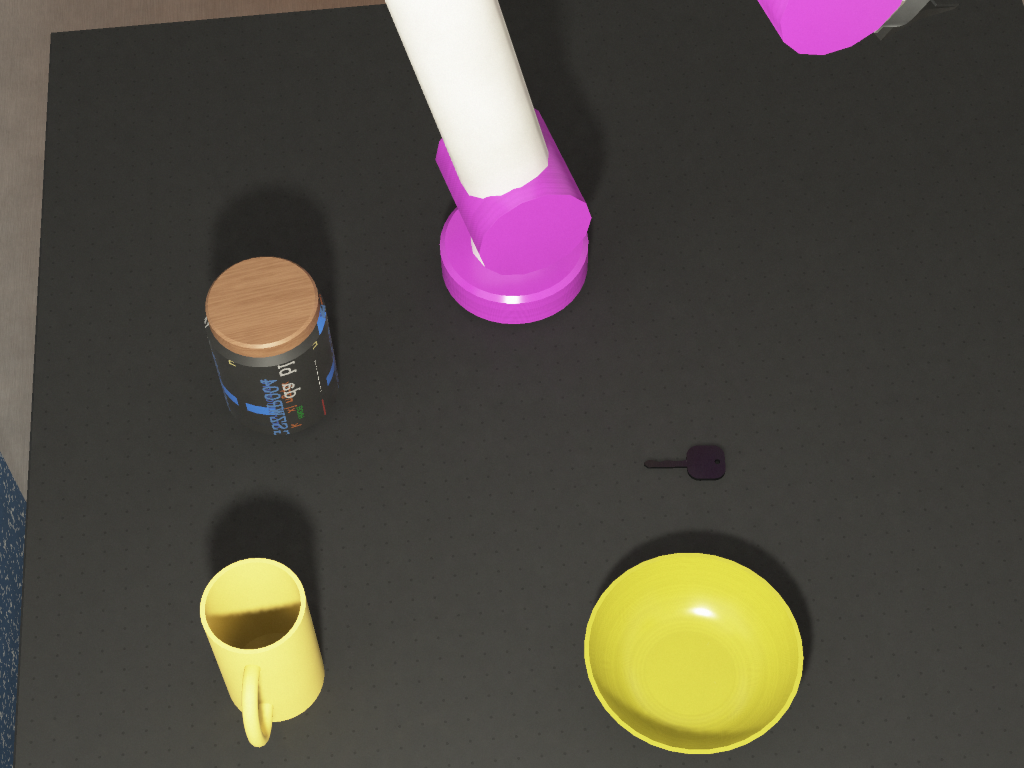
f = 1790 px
| the jar seen at (271, 345) depth value (m) | 1.22 |
| point (542, 247) depth value (m) | 1.31 |
| the mug seen at (256, 621) depth value (m) | 1.21 |
| point (411, 91) depth value (m) | 1.50 |
| point (492, 27) depth value (m) | 1.13 |
